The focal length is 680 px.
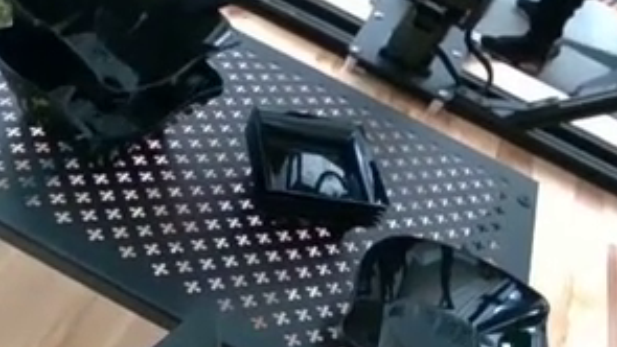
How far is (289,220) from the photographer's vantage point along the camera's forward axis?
0.34 metres

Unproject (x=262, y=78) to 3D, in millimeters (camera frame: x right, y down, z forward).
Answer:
(-30, -58, 424)

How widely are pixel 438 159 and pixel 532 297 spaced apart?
5.26 inches

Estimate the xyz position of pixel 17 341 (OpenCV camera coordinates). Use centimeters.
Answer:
(-18.0, 10.3, 39.6)

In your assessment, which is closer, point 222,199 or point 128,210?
point 128,210

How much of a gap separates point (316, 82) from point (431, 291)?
182mm

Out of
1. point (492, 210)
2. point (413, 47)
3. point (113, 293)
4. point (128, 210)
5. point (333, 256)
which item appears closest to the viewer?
point (113, 293)

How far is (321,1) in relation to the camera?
2.788 feet

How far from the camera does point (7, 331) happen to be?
399 mm

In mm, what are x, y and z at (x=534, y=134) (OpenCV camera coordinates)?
(250, -41, 788)

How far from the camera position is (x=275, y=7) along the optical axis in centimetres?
81.1

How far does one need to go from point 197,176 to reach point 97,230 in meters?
0.07

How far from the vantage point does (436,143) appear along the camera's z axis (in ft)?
1.44

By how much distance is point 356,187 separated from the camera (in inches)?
13.41

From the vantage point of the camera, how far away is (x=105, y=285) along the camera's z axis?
27.4 cm

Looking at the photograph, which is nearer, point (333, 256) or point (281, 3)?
point (333, 256)

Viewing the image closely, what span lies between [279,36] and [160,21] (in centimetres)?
46.5

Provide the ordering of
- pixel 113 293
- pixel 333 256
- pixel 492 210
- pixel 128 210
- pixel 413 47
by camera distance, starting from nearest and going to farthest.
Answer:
pixel 113 293 < pixel 128 210 < pixel 333 256 < pixel 492 210 < pixel 413 47

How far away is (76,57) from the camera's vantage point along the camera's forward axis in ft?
1.04

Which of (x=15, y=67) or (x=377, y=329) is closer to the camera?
(x=377, y=329)

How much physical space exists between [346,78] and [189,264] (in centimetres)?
50.7

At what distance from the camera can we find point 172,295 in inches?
10.95

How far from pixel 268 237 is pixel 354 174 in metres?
0.06
